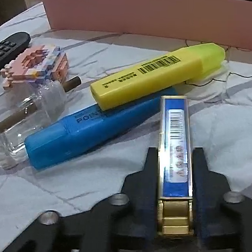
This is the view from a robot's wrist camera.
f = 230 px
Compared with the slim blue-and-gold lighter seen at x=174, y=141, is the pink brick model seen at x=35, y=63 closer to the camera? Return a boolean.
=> False
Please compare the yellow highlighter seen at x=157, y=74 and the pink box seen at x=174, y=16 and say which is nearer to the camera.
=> The yellow highlighter is closer to the camera.
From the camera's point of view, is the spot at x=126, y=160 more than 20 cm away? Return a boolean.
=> False
